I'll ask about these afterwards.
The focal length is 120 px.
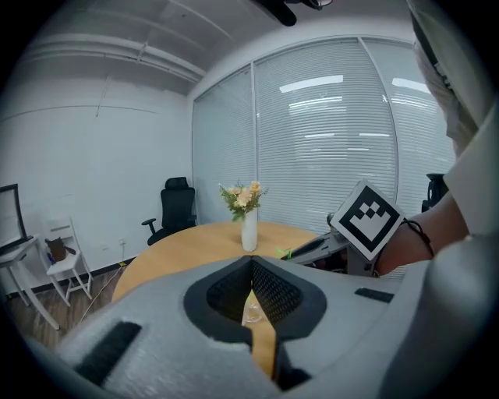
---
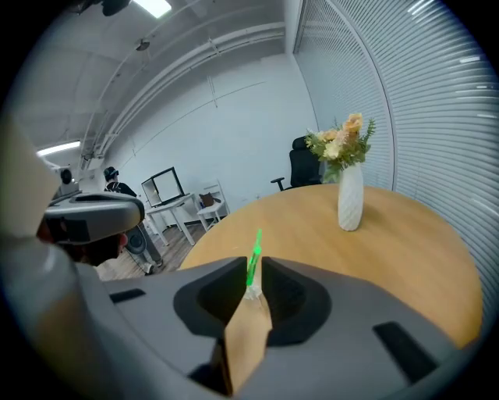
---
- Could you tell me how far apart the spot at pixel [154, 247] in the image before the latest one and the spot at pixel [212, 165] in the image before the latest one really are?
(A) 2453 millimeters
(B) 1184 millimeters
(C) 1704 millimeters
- (B) 1184 millimeters
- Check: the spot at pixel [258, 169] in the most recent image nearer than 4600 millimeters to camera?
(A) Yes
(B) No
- (A) Yes
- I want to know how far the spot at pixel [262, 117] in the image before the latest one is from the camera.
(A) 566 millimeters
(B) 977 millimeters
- (B) 977 millimeters
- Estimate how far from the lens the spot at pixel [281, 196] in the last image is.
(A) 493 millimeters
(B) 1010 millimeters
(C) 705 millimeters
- (C) 705 millimeters
